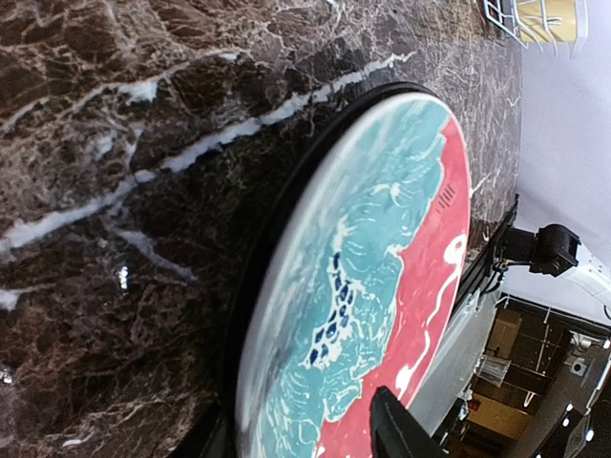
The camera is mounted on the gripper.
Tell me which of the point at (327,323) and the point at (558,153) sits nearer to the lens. The point at (327,323)
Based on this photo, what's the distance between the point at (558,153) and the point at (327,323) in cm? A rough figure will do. 76 cm
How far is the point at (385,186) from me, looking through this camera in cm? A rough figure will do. 14 cm
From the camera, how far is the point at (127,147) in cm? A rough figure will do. 8 cm
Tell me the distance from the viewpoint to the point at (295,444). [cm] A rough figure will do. 13 cm
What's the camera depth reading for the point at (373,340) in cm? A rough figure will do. 17 cm
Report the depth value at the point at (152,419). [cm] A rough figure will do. 11 cm
